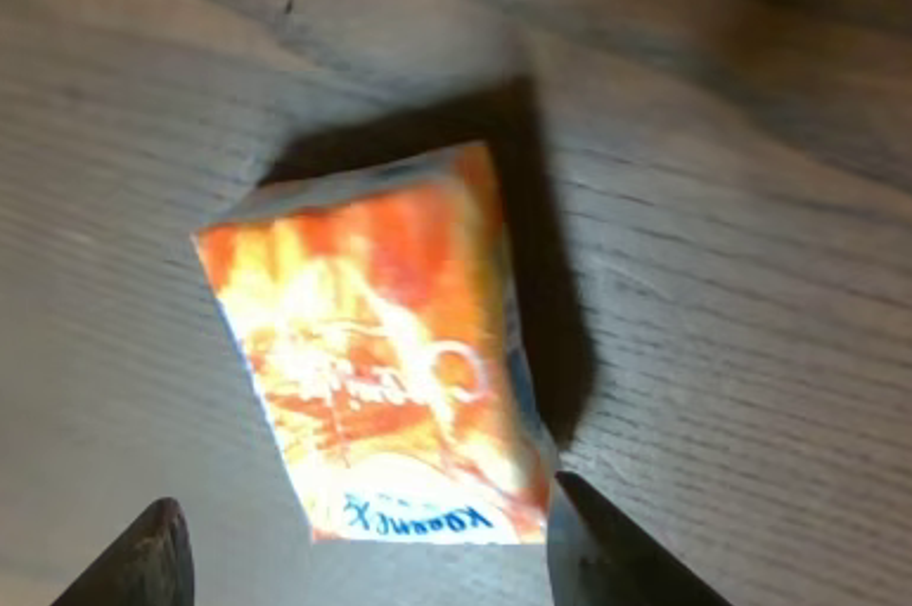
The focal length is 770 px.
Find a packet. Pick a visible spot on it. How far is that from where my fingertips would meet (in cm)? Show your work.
Where the fingertips would meet: pixel (342, 548), depth ≈ 9.5 cm
Packet: pixel (354, 256), depth ≈ 12.7 cm
Forward = object depth - fingertip depth = 12.7 - 9.5 = 3.2 cm
Right of the fingertips ≈ 0.2 cm
Down from the fingertips ≈ -3.6 cm
Straight-line distance = √(forward² + right² + down²) = √(3.2² + 0.2² + (-3.6)²) = 4.8 cm
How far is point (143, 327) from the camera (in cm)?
19.2
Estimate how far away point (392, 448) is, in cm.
13.9
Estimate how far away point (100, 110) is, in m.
0.169
